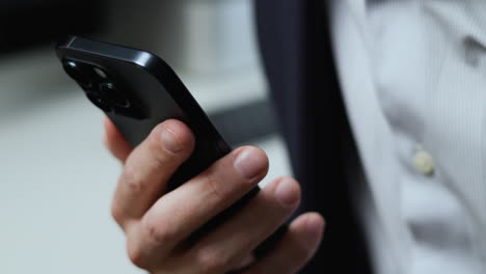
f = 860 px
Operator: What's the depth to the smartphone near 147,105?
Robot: Depth: 41.3 centimeters.
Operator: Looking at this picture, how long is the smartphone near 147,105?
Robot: 13.5 centimeters.
